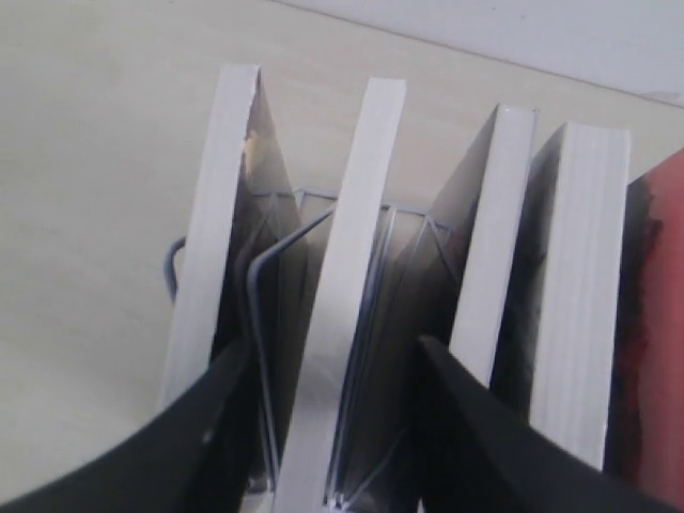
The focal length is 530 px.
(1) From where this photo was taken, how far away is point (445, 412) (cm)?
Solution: About 9.0 cm.
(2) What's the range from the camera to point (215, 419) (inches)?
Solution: About 3.2 in.
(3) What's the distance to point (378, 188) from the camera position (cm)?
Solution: About 14.4 cm.
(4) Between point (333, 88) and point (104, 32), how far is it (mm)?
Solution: About 191 mm.
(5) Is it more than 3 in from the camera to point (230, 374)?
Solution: Yes.
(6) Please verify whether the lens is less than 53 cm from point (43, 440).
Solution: Yes.
